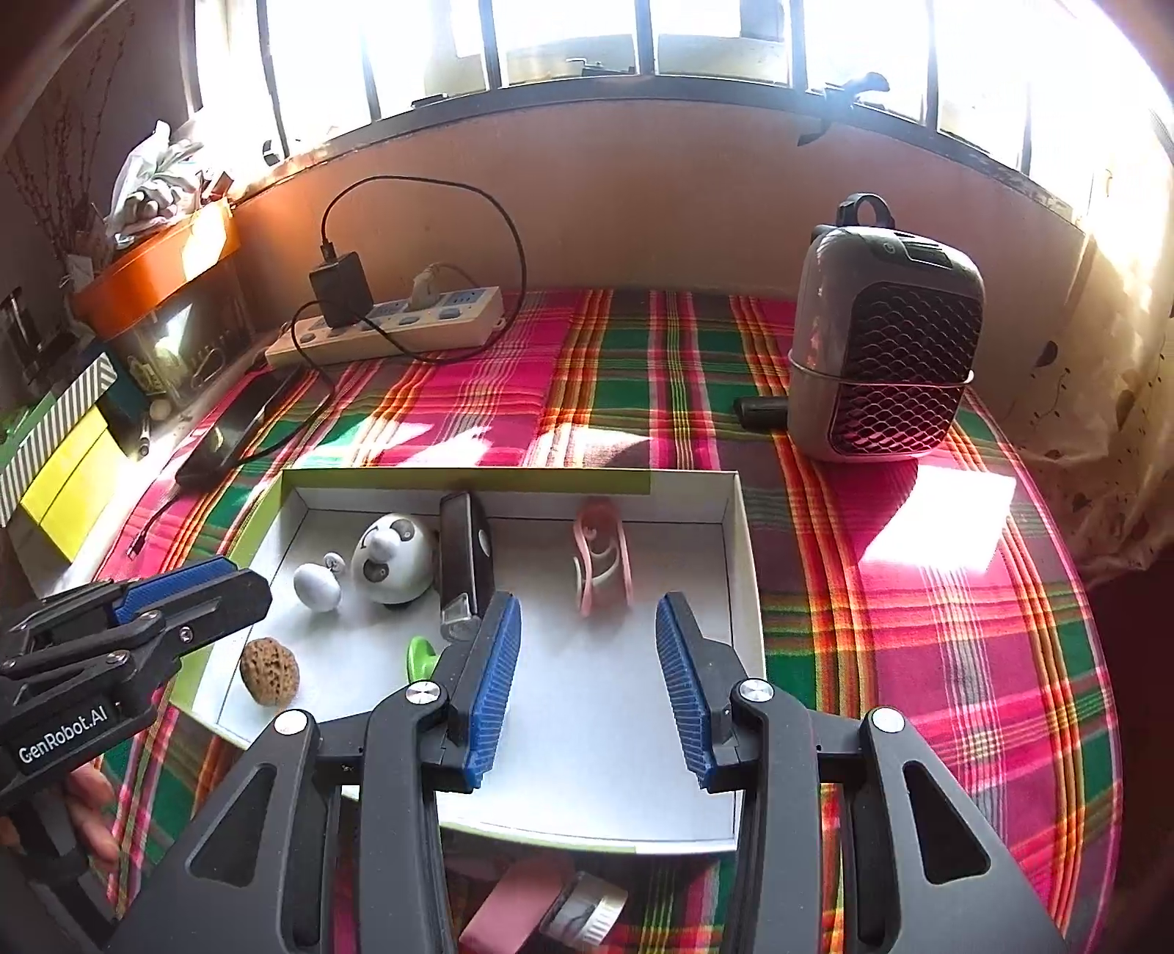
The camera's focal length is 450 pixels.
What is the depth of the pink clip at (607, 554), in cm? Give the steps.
Physical span ≈ 2.2 cm
Edges: (575, 559), (627, 552)
Span in pixels = √((627 − 575)² + (559 − 552)²) = 52 px
Distance from the camera = focal length × physical span ÷ span in pixels = 450 × 2.2 ÷ 52 = 19.0 cm
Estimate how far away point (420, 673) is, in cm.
14.0
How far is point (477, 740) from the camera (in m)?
0.070
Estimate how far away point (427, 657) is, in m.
0.149
